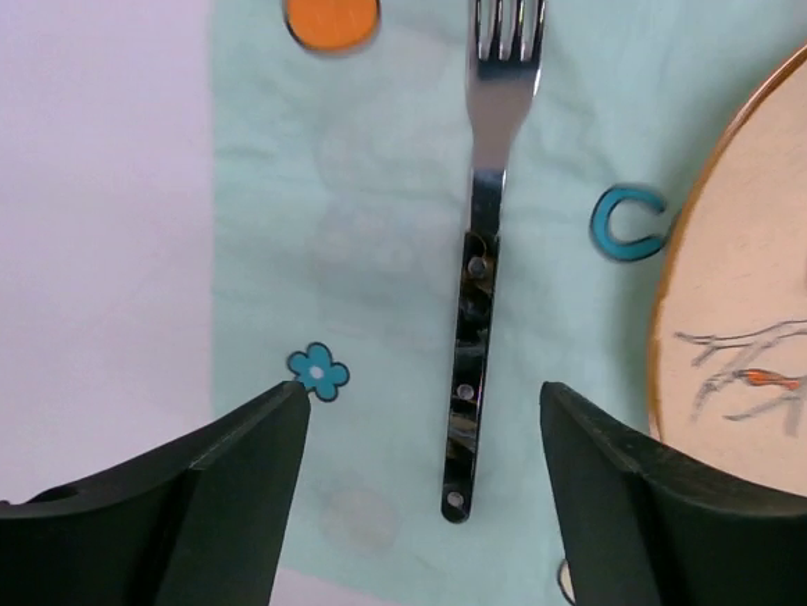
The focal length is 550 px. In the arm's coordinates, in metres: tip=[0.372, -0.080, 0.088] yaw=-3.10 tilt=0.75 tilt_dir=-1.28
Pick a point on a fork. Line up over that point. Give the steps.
Fork: pixel (503, 54)
Where the gripper would land: (455, 354)
Gap right in the picture ≈ 0.016 m
Gap up in the picture ≈ 0.100 m
Picture right, in the arm's axes = (cos(yaw), sin(yaw)) = (cos(-3.10), sin(-3.10)) = (-0.999, -0.042)
Picture up, in the arm's axes = (-sin(yaw), cos(yaw)) = (0.042, -0.999)
Move = gap right * picture right + gap up * picture up = 0.016 * (-0.999, -0.042) + 0.100 * (0.042, -0.999) = (-0.012, -0.101) m
New position = tip + move = (0.372, -0.080) + (-0.012, -0.101) = (0.360, -0.181) m
Distance to move = sqrt((-0.012)^2 + (-0.101)^2) = 0.102 m
Already lined up (within 0.02 m)? 0.102 >= 0.02, so no
